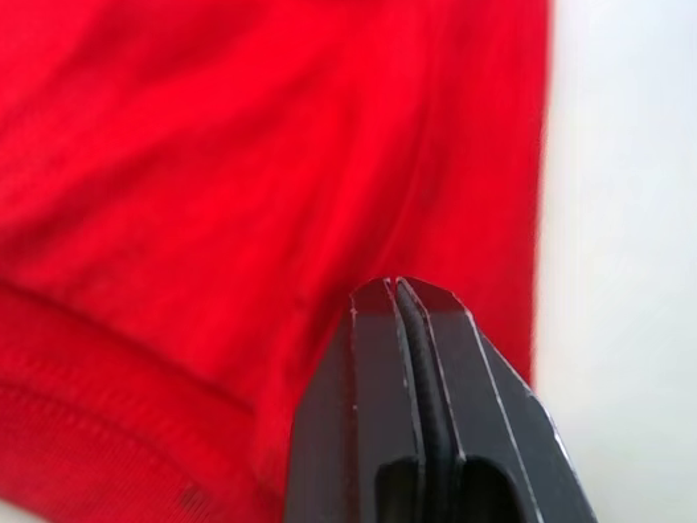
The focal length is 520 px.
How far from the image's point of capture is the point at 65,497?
8.6cm

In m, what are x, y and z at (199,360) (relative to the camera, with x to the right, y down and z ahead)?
(-0.027, 0.018, 0.093)

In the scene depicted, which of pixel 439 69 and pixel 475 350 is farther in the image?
pixel 439 69

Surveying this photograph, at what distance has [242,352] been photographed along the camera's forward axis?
0.095m

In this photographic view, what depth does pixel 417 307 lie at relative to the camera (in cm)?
7.6

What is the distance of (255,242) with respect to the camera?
0.337 ft

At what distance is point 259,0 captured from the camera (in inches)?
4.69

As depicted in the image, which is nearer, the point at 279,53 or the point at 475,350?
the point at 475,350

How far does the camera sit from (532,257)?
11.1 cm

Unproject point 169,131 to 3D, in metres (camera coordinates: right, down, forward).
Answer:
(-0.037, -0.027, 0.106)

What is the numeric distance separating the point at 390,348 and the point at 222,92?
7.3 centimetres

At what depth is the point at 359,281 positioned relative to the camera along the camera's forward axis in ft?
0.324

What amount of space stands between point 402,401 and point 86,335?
0.063 m

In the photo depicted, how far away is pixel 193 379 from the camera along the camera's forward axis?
0.303 ft

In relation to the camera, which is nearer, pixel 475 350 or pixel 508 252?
pixel 475 350

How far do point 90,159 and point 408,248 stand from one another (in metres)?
0.065

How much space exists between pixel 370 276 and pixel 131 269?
0.045 metres

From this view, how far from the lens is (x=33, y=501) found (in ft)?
0.283

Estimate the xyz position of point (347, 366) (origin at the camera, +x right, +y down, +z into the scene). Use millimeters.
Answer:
(0, 13, 67)

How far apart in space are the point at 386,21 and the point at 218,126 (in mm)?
46
